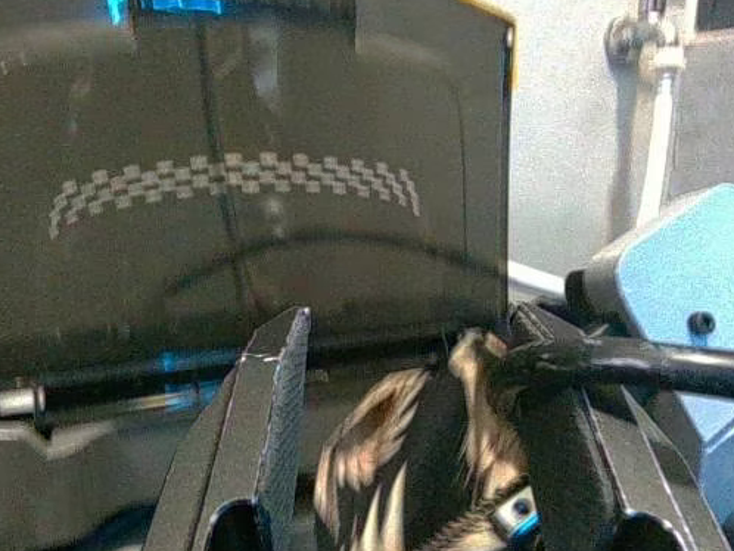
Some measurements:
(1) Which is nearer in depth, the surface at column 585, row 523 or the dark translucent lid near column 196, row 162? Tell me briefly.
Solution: The surface at column 585, row 523 is closest.
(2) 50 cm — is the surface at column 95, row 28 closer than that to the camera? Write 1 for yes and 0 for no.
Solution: 1
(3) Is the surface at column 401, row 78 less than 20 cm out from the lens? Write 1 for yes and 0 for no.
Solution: 0
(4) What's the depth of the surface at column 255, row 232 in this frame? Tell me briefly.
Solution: That's 43 cm.
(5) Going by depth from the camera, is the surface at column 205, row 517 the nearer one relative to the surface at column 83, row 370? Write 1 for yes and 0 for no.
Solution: 1
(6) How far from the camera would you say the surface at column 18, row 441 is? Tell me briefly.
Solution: I'd say 36 cm.
